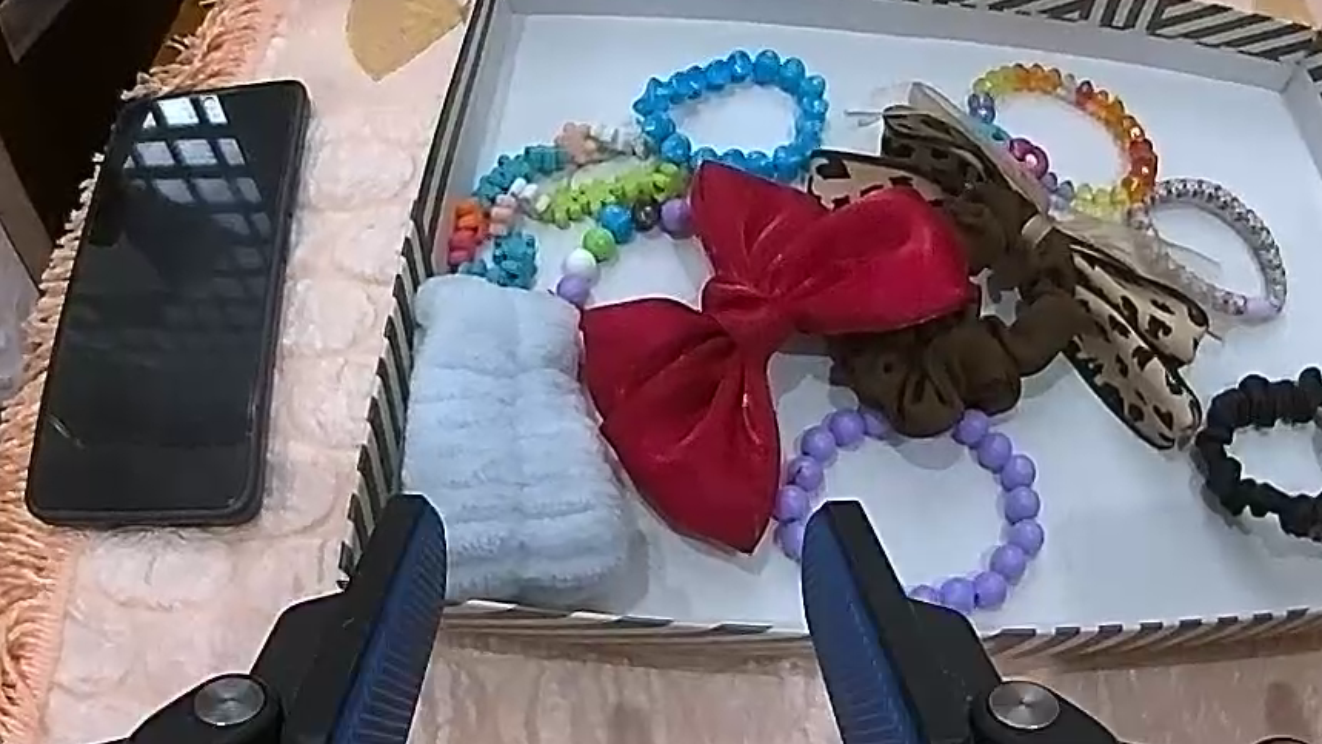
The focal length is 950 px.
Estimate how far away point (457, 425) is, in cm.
20.9
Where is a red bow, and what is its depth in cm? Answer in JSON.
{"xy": [756, 311], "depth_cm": 23.9}
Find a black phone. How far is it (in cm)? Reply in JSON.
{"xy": [171, 296], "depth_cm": 27.1}
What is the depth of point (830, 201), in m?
0.287
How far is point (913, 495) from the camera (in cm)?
24.0
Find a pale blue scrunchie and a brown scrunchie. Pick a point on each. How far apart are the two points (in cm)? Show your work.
Pale blue scrunchie: pixel (510, 465), depth ≈ 20.8 cm
Brown scrunchie: pixel (956, 342), depth ≈ 23.1 cm
Gap across the image ≈ 11.3 cm
Depth gap = 23.1 - 20.8 = 2.3 cm
Total distance = √(gap across the image² + depth gap²) = √(11.3² + 2.3²) = 11.5 cm
